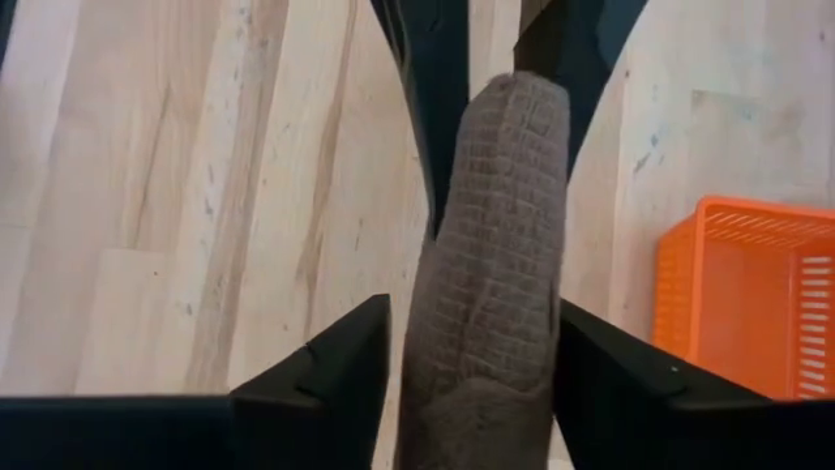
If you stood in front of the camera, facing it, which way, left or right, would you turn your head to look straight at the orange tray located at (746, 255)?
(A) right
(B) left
B

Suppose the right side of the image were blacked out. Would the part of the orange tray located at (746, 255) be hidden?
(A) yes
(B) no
A

